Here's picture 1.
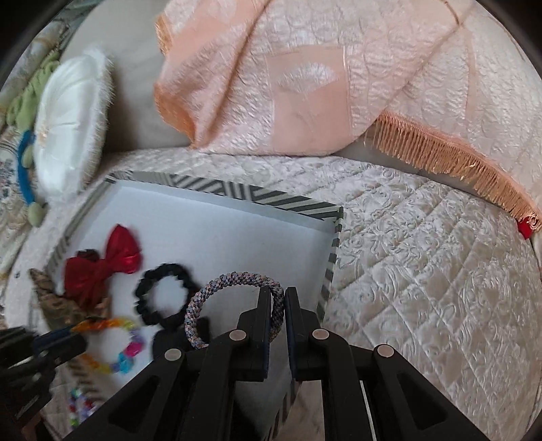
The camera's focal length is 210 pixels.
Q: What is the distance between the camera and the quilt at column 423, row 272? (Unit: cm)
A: 15.5
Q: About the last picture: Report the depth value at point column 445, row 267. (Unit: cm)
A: 15.3
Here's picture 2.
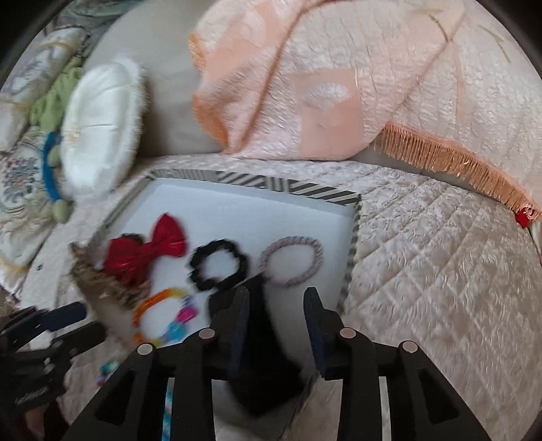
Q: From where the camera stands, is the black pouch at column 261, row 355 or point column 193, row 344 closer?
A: point column 193, row 344
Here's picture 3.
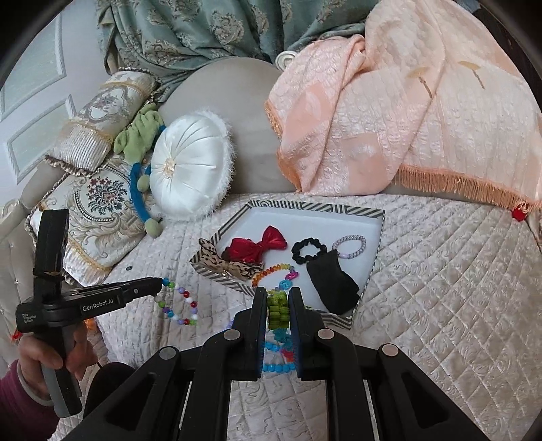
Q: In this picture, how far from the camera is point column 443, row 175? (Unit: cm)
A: 32.8
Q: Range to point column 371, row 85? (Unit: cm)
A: 34.9
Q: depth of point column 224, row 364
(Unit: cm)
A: 6.1
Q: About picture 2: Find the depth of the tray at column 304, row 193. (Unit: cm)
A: 22.9
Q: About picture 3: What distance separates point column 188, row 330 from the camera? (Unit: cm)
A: 31.0
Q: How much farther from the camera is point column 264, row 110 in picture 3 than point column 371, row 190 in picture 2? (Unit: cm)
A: 26.1
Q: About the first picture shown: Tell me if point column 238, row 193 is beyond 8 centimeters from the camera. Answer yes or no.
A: yes
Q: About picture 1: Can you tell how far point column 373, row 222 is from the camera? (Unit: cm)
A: 19.2
